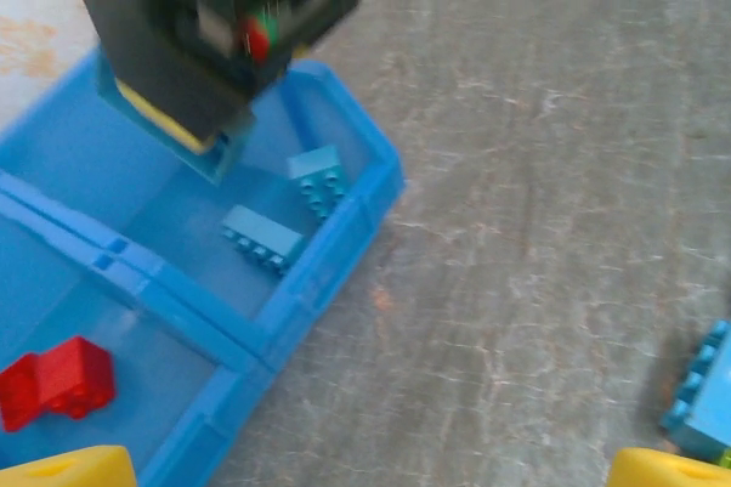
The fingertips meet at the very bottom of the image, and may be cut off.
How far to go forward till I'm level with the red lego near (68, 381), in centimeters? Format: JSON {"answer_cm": 17.3}
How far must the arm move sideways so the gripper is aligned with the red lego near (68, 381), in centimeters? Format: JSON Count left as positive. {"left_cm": 19.0}
